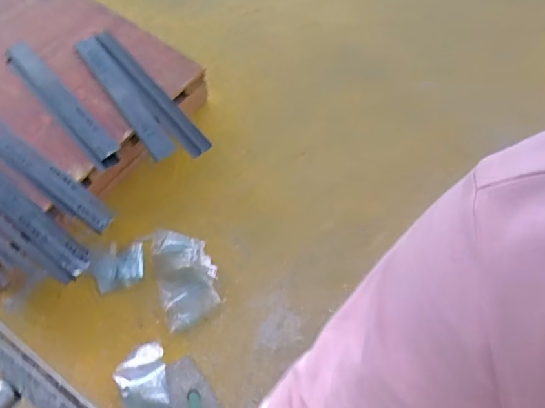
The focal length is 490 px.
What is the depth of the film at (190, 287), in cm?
143.0
